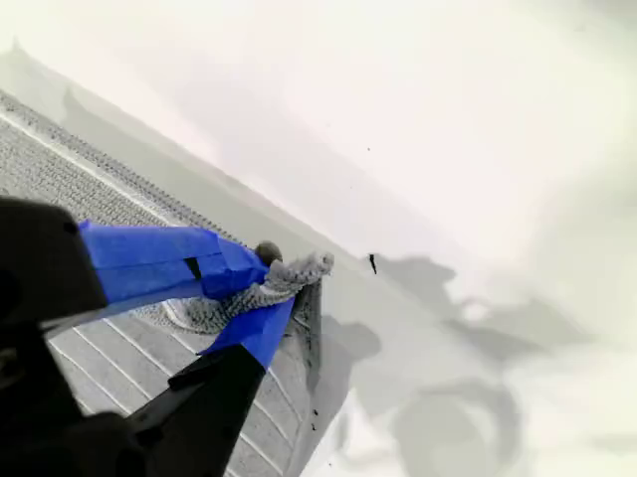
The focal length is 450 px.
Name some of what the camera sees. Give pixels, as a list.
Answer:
- towel (60, 169)

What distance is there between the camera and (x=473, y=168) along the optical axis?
16.0 cm

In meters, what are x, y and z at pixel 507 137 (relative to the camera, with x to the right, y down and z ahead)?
(0.062, -0.034, 0.152)

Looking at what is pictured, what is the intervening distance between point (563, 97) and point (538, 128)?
0.01m

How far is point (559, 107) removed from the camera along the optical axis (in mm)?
142

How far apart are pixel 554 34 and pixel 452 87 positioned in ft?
0.11

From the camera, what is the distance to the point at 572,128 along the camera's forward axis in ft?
0.47

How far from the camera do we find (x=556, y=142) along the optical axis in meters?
0.15

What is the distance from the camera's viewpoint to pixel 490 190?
0.529ft

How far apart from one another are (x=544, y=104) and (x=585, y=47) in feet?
0.06

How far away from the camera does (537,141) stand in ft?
0.49

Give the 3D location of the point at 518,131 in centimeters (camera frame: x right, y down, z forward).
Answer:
(6.5, -3.5, 15.0)

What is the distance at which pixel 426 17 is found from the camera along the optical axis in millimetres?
151

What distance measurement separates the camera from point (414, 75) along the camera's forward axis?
15.8cm

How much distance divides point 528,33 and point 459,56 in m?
0.02
